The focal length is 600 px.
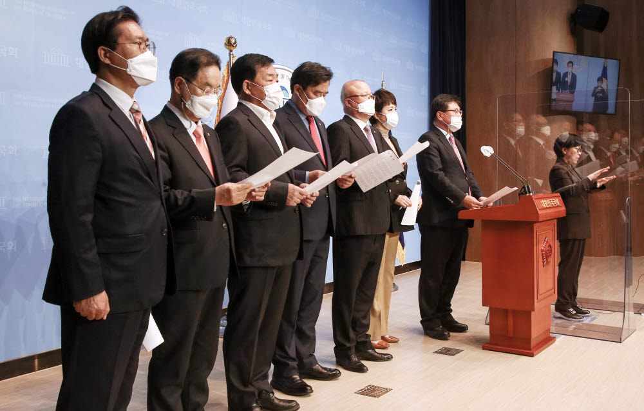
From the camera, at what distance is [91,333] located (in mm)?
1735

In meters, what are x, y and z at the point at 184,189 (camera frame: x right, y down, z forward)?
(-0.50, -0.06, 2.20)

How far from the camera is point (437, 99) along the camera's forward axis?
4387mm

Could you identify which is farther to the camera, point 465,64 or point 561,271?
point 465,64

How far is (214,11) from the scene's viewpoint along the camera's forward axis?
16.0 feet

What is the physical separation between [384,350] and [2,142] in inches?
104

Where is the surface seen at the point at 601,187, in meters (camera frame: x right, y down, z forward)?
(2.15, -0.14, 4.60)

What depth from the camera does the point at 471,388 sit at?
318cm

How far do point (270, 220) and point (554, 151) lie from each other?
9.28 ft

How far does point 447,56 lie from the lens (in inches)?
321

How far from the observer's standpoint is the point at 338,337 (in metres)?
3.49

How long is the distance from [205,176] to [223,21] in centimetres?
308

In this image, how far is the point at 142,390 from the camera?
3.18 metres

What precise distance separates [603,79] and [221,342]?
6.41 meters

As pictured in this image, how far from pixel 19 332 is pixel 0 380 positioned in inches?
10.8

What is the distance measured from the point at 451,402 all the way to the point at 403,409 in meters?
0.26

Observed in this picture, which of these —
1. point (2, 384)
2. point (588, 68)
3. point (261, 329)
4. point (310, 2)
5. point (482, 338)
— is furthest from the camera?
point (588, 68)

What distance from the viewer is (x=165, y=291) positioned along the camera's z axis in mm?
2051

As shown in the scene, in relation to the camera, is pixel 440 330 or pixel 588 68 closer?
pixel 440 330

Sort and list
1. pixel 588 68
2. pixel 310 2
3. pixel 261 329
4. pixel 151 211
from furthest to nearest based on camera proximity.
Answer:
pixel 588 68 > pixel 310 2 > pixel 261 329 > pixel 151 211

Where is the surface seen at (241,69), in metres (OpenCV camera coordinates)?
(-0.37, -0.63, 2.79)

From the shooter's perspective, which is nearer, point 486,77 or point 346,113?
point 346,113

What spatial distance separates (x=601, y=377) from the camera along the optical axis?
3357 mm
